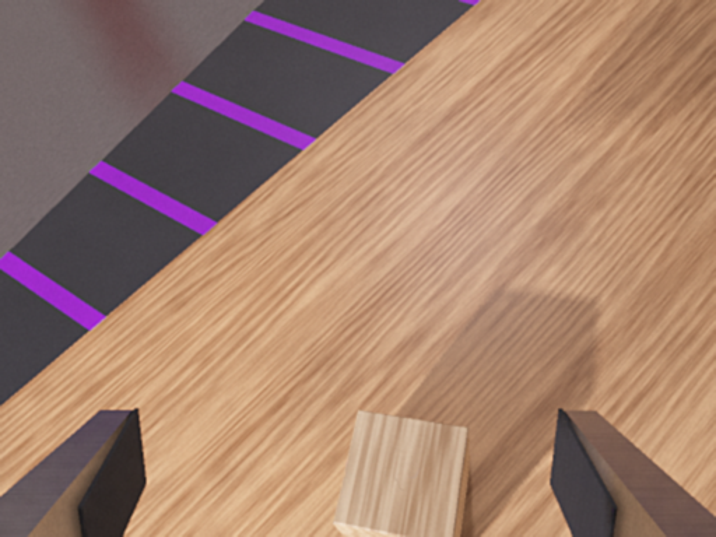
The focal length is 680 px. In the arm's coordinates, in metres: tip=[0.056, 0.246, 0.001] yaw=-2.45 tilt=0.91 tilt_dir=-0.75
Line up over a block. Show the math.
Block: pixel (403, 478)
Spot straight below the gripper: (377, 500)
Gap right in the image ≈ 0.007 m
Gap up in the image ≈ 0.005 m
Image right, in the arm's axes = (cos(yaw), sin(yaw)) = (cos(-2.45), sin(-2.45)) = (-0.770, -0.638)
Image up, in the arm's axes = (-sin(yaw), cos(yaw)) = (0.638, -0.770)
Move = gap right × image right + gap up × image up = 0.007 × (-0.770, -0.638) + 0.005 × (0.638, -0.770) = (-0.002, -0.008) m
Target = tip + move = (0.056, 0.246) + (-0.002, -0.008) = (0.054, 0.238) m
Distance to move = √((-0.002)² + (-0.008)²) = 0.008 m
Lined up already (within 0.02 m)? 0.008 < 0.02, so yes
